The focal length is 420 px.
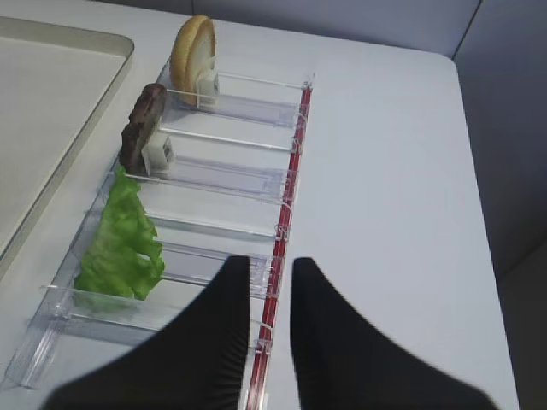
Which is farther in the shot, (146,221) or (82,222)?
(82,222)

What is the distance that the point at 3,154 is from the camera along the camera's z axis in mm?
435

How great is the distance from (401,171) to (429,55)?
23.7 centimetres

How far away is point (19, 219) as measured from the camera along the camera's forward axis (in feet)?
1.277

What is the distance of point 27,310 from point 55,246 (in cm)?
6.0

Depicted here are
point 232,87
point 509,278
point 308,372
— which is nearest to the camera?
point 308,372

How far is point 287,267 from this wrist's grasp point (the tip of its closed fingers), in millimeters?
266

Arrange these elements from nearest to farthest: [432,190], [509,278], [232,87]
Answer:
1. [432,190]
2. [232,87]
3. [509,278]

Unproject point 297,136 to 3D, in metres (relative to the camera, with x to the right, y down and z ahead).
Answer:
(0.026, -0.066, 0.489)

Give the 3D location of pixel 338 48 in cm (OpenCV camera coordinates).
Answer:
(9.0, -20.8, 60.4)

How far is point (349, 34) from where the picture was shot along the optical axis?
61.9 cm

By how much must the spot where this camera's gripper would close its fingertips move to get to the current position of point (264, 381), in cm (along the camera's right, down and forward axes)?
(-0.8, 12.1, 20.1)

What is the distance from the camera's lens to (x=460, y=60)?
1.970 feet

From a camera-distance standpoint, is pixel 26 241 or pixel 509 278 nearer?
pixel 26 241

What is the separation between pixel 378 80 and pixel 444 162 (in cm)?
15.3

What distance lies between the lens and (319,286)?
0.321 ft

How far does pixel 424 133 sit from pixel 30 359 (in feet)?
1.501

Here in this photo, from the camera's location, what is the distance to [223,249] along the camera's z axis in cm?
39.0

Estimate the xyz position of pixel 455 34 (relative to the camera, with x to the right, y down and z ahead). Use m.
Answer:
(0.251, -0.220, 0.586)

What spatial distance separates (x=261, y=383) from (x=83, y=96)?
381 mm

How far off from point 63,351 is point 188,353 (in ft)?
1.027

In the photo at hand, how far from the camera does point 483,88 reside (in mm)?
623

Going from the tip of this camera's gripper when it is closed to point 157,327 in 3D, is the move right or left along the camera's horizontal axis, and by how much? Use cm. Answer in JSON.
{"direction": "left", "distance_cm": 9.6}

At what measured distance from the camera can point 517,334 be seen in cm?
79.3

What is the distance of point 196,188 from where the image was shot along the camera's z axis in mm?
431

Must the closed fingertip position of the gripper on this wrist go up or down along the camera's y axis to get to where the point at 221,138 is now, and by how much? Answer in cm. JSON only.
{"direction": "up", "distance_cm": 8.6}

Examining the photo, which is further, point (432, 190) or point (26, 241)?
point (432, 190)
